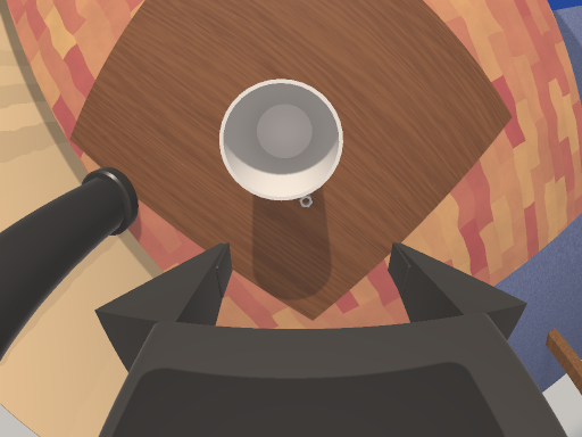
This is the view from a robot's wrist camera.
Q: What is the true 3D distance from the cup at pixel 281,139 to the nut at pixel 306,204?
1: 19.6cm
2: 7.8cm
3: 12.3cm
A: 2
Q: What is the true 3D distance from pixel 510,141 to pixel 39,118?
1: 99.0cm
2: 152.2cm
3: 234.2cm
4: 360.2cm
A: 1
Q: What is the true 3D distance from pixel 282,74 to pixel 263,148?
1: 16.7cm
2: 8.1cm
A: 2
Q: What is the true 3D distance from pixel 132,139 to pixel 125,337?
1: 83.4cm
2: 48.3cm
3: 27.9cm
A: 3
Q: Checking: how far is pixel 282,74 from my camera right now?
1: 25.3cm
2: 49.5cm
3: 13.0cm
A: 1
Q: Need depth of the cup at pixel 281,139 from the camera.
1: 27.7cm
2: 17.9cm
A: 1
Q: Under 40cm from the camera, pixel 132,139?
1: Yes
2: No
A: 1
